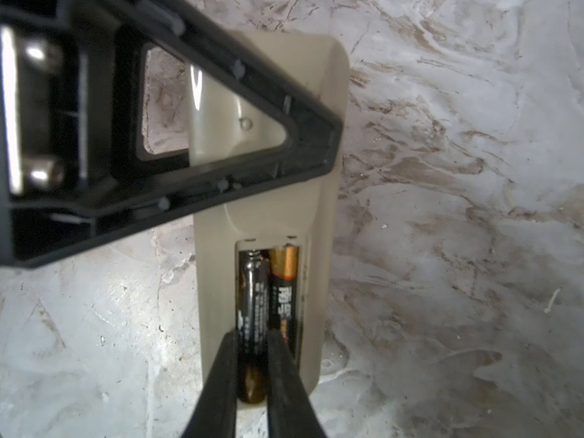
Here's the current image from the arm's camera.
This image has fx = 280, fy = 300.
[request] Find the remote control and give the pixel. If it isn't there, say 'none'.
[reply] <317, 208>
